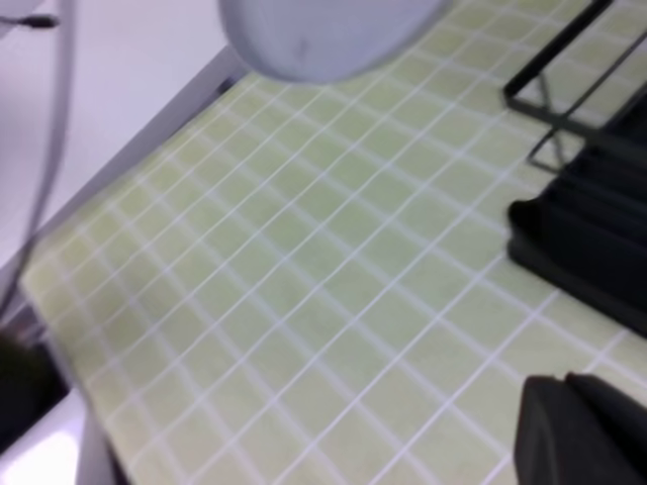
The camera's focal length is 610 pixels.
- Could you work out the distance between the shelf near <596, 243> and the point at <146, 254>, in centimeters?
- Taking depth into account, the shelf near <596, 243> and the point at <146, 254> are 39.9 centimetres apart.
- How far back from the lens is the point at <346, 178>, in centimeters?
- The depth of the point at <346, 178> is 55.2 centimetres.
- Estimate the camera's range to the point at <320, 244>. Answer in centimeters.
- The distance from the camera to the point at <320, 244> is 51.5 centimetres.
